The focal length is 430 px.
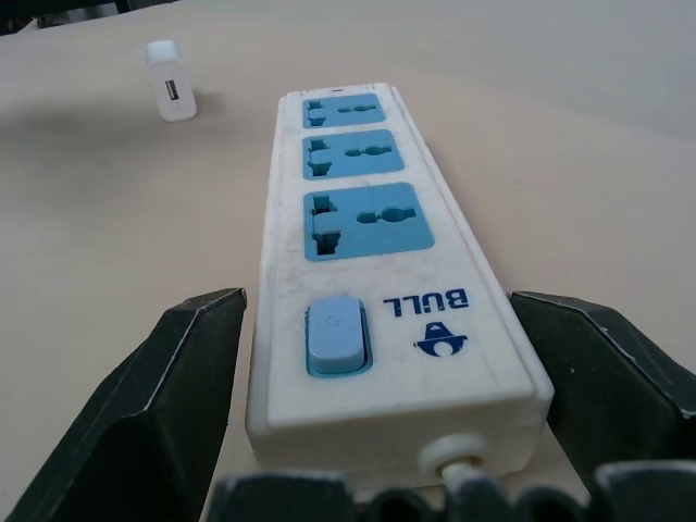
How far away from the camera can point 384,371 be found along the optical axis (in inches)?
3.08

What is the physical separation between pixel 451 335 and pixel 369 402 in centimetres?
2.1

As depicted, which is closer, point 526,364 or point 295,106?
point 526,364

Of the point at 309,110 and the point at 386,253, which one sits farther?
the point at 309,110

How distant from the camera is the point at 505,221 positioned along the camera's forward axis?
15.6 centimetres

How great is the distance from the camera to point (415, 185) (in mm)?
125

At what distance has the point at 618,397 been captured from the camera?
0.064 m

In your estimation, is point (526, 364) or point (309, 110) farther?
point (309, 110)

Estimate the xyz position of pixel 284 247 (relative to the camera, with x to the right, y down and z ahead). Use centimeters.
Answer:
(-1.4, -0.3, 10.7)

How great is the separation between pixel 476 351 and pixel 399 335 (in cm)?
1.5

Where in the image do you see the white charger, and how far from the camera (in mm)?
(168, 96), 239 mm

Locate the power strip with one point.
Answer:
(370, 272)

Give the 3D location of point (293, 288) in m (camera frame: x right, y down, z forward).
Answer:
(-0.011, 0.006, 0.094)

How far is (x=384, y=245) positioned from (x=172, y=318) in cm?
5.1

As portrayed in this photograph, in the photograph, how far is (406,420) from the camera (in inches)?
2.90

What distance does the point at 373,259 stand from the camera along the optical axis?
0.100m

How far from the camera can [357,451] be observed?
3.04 inches

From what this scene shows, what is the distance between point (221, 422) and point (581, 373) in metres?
0.065

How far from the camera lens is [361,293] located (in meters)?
0.092
